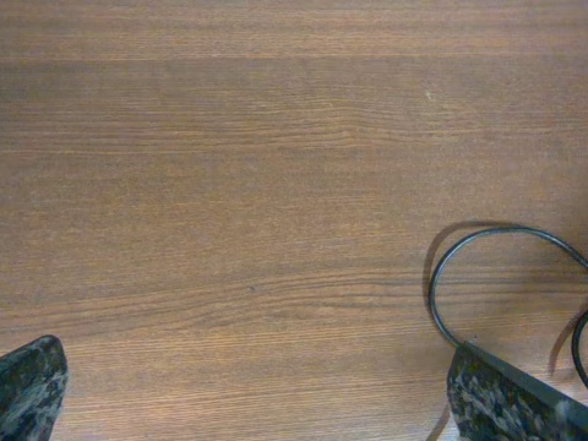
- Please compare the point at x=379, y=91 and the point at x=156, y=181 and say which is nearer to the camera.
- the point at x=156, y=181
- Distance of the point at x=235, y=413 from the lens?
- 34.5 centimetres
- At what distance from the camera does the point at x=227, y=190 appear?
- 38.8 centimetres
- What's the as-the-crow-flies distance from the point at x=235, y=413 to the point at x=72, y=282?
- 18.7 centimetres
- Camera-to-point at x=72, y=282 range?
- 34.6 centimetres
- What is the distance between the camera and the point at x=143, y=399?
- 33.5 centimetres
- What distance is the point at x=97, y=183 from the camera at?
- 36.9 centimetres
- Say how far the point at x=97, y=183 is from the point at x=156, y=181.
- 5.6 centimetres
